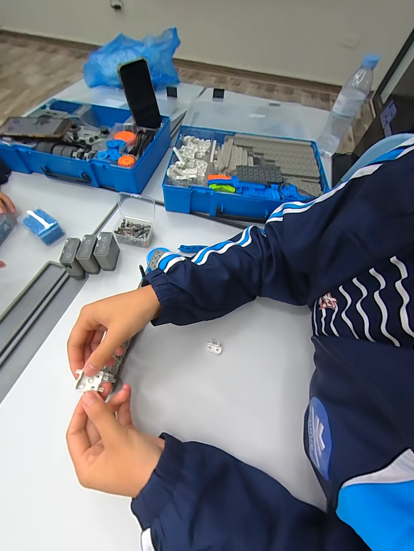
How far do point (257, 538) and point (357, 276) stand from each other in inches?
10.39

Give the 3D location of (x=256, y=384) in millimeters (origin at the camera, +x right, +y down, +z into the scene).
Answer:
(75, 169, 332)

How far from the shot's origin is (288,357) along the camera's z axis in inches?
13.74

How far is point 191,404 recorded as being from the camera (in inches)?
12.13

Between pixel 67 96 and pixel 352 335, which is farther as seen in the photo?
pixel 67 96

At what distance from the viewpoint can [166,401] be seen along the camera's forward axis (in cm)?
30.4

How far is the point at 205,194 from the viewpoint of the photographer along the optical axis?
45.7cm

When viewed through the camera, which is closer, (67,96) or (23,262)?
(23,262)

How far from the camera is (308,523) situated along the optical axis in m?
0.231

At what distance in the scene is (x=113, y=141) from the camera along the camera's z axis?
51.6cm

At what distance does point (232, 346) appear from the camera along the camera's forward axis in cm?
35.2

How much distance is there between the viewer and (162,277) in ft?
0.918

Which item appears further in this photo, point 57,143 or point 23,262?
point 57,143

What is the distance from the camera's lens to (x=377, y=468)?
0.160 meters

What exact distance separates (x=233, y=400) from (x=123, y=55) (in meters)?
1.123

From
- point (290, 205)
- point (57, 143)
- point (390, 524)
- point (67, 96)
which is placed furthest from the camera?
point (67, 96)

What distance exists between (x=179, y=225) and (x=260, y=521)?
46.2cm

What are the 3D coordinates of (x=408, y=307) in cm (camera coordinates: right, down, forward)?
(15.4, 2.5, 17.3)

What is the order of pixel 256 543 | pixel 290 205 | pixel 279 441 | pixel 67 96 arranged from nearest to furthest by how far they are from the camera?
pixel 256 543
pixel 279 441
pixel 290 205
pixel 67 96

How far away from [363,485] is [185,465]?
0.152 metres

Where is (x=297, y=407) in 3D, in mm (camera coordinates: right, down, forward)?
(131, 194, 316)

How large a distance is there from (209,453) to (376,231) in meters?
0.297

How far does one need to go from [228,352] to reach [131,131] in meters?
0.604
